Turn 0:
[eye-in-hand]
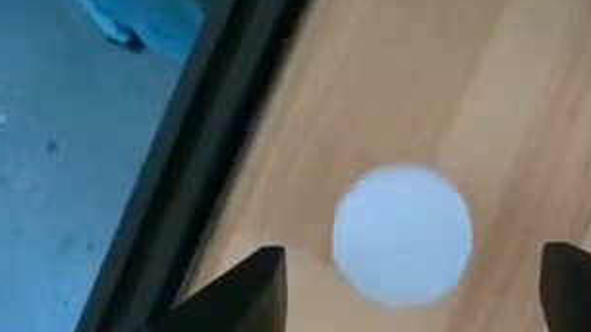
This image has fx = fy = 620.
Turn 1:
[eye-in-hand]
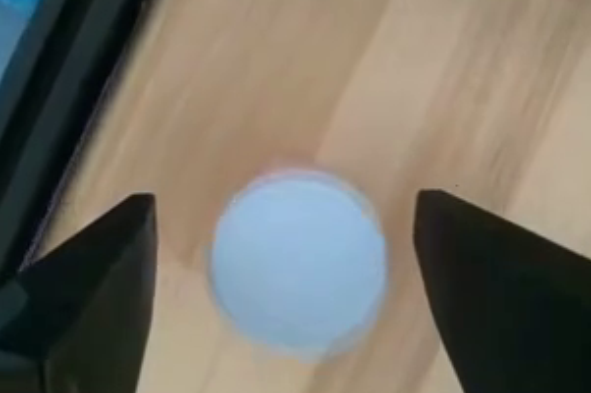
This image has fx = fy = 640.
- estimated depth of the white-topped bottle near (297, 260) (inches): 3.6
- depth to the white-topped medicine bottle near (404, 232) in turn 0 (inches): 4.6
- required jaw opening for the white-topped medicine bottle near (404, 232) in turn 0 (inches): 1.0
